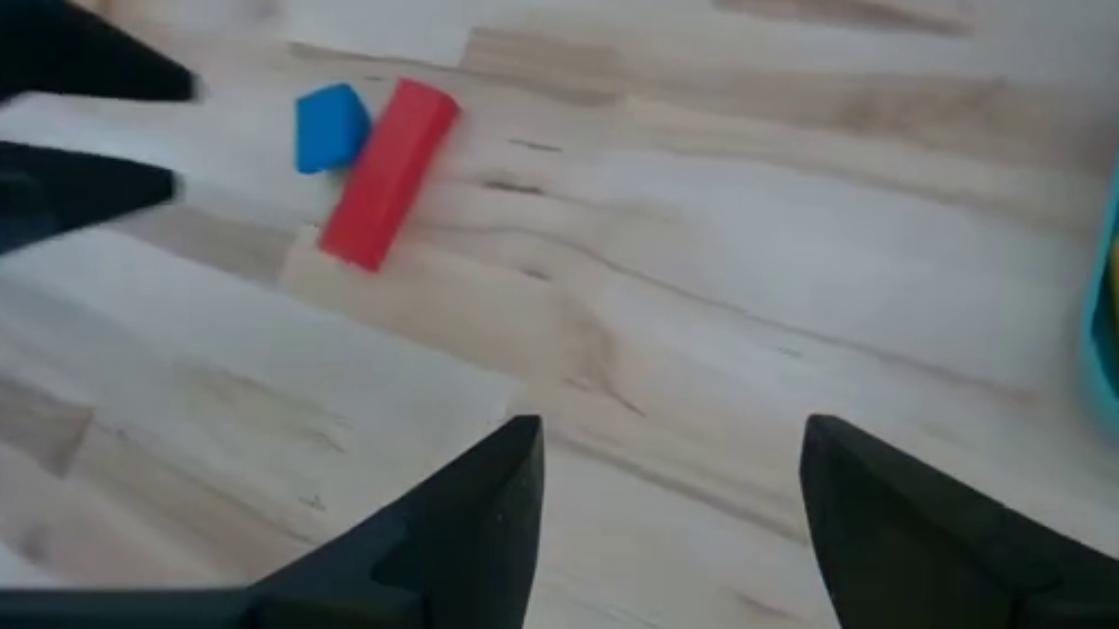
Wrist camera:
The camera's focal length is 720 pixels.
1. More than 56 millimeters wide: is that true of the red block at (413, 123)? (yes/no)
no
2. how long is the red block at (413, 123) actually, not in the image
Answer in millimetres.
roughly 89 millimeters
